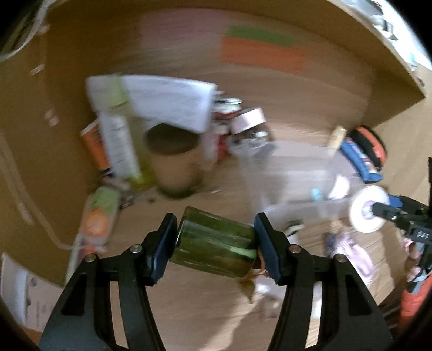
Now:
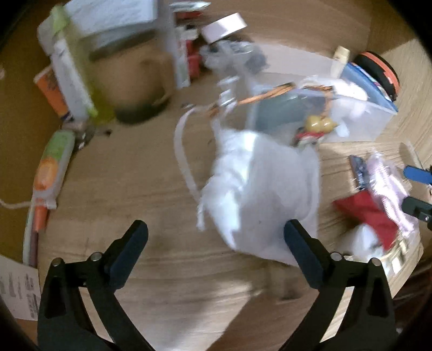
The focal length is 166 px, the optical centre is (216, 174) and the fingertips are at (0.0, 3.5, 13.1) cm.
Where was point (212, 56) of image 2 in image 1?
[235, 147]
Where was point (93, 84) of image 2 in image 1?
[141, 158]
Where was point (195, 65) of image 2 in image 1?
[222, 153]
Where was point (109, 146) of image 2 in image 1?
[152, 213]
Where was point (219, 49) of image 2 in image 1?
[241, 144]
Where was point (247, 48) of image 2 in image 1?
[261, 142]
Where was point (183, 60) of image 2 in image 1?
[213, 148]
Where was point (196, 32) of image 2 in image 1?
[226, 128]
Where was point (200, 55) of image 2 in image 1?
[226, 143]
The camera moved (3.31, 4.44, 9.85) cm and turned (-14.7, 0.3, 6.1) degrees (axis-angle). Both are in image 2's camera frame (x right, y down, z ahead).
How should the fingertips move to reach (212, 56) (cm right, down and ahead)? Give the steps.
Same point in image 1: (235, 147)
Lens distortion: too large to triangulate
Depth by eye ~ 22.1 cm
Right of the camera ~ -0.6 cm
Down from the camera ~ -19.4 cm
From the fingertips = (right, down, depth) - fingertips = (-0.6, -19.4, 22.1) - (0.0, 3.5, 13.1) = (-0.6, -22.9, 9.0) cm
Would the fingertips close on that exact spot? no
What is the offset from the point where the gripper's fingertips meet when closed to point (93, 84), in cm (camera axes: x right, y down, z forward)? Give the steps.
Same point in image 1: (141, 158)
Lens distortion: too large to triangulate
Depth by eye ~ 15.6 cm
Right of the camera ~ -16.9 cm
Down from the camera ~ -12.5 cm
From the fingertips = (right, down, depth) - fingertips = (-16.9, -12.5, 15.6) - (0.0, 3.5, 13.1) = (-16.9, -16.0, 2.5) cm
Would the fingertips close on that exact spot? no
